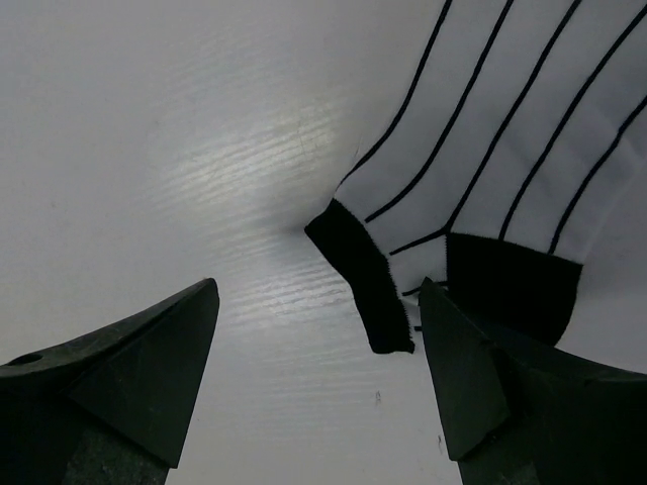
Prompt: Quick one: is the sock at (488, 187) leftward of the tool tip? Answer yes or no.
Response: no

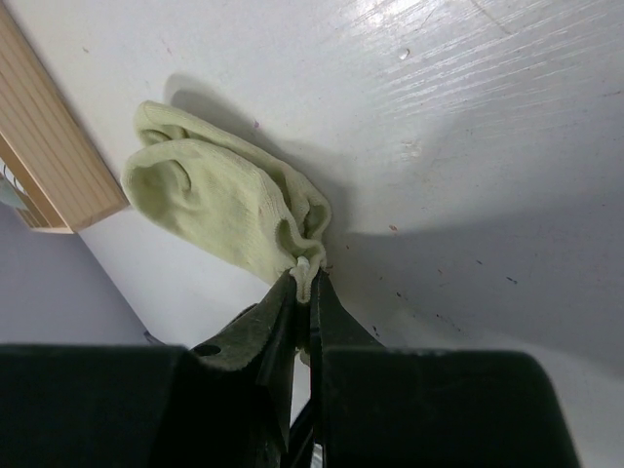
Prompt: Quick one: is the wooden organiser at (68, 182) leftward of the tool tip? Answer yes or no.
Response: yes

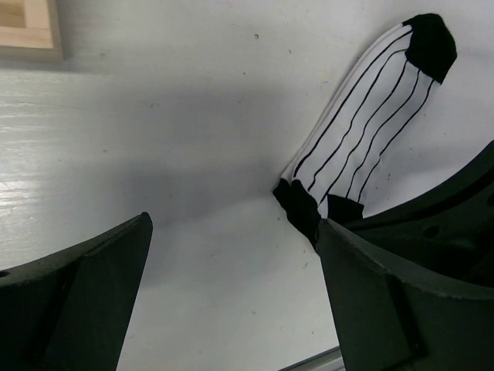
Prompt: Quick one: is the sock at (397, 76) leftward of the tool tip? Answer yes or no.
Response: no

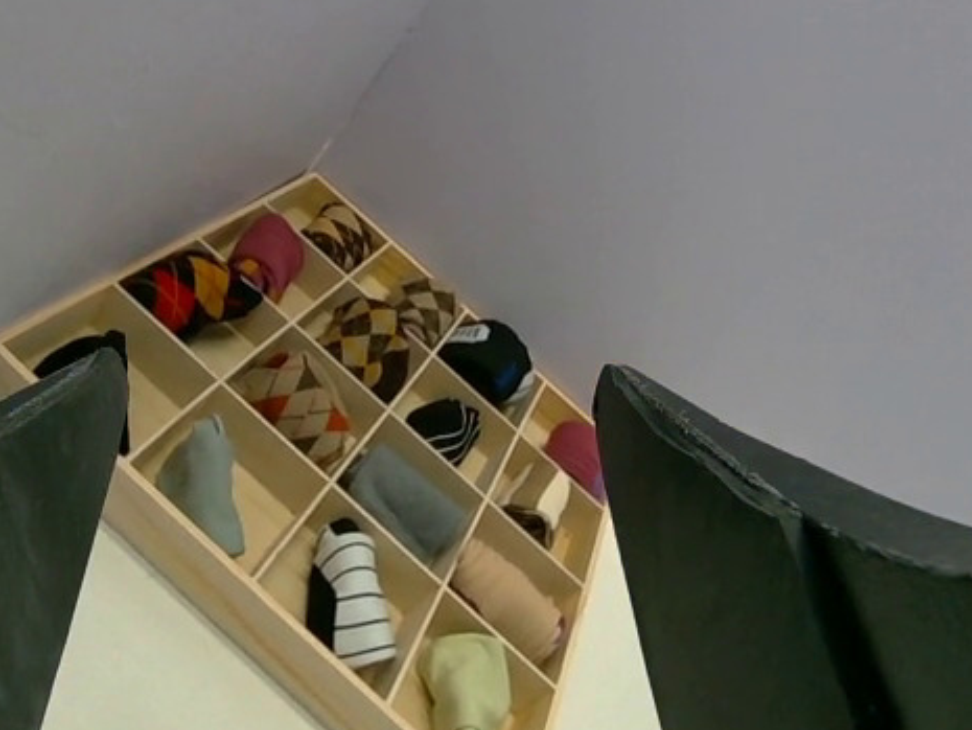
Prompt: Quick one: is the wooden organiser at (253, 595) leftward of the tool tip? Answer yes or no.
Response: yes

